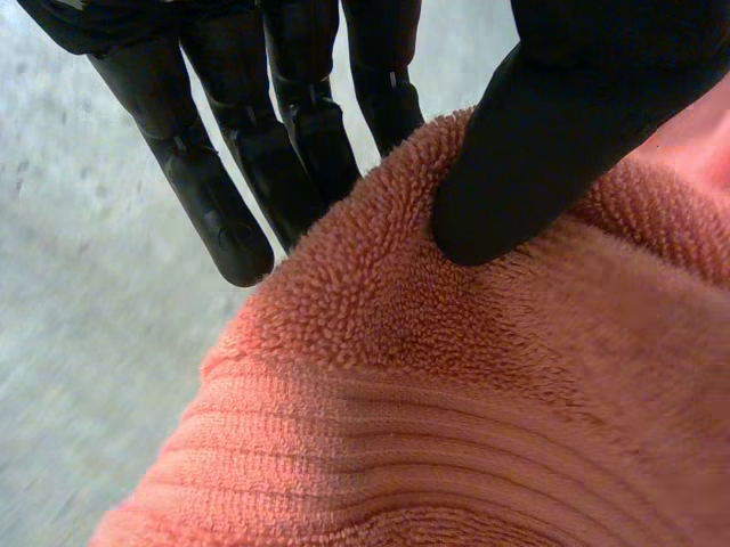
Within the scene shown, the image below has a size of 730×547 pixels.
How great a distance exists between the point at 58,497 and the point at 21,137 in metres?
0.390

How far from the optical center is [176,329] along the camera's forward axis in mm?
522

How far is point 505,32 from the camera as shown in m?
1.001

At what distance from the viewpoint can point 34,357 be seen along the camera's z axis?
1.488ft

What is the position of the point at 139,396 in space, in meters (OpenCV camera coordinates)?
(-0.248, 0.130, 0.487)

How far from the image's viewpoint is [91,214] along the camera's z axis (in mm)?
514

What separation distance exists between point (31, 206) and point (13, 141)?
0.260 feet

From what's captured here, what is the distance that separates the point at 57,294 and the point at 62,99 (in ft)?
0.791

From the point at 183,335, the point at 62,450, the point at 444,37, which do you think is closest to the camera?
the point at 62,450

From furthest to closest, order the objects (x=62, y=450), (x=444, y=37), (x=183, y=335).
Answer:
(x=444, y=37) → (x=183, y=335) → (x=62, y=450)

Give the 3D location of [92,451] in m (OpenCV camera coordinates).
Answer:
(-0.280, 0.179, 0.454)

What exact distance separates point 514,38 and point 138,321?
983mm

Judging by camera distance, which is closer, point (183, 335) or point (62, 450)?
point (62, 450)

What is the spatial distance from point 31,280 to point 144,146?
0.680 feet

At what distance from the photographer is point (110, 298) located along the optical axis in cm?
49.9

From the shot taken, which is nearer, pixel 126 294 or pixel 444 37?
pixel 126 294

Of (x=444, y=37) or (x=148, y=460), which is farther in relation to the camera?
(x=444, y=37)

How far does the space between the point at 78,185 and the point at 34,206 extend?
5.0cm

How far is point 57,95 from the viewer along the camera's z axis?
1.742 ft

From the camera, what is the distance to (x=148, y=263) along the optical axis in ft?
1.732

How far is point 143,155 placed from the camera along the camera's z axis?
0.559 m

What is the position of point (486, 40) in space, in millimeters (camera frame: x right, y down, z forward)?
(259, -512, 958)

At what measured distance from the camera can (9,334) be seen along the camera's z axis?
44.9cm
